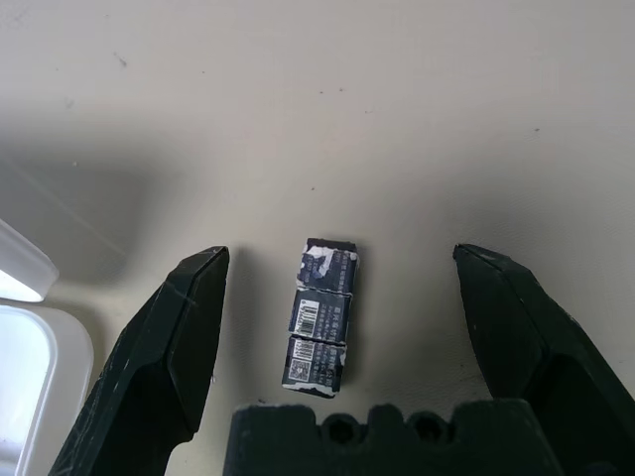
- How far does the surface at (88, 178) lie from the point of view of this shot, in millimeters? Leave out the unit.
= 145
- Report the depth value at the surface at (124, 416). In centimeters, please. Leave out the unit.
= 6.8
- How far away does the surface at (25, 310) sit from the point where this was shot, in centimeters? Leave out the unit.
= 12.6
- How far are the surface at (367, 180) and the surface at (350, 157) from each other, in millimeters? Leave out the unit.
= 10
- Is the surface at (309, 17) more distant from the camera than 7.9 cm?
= yes
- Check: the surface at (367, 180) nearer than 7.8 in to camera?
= yes
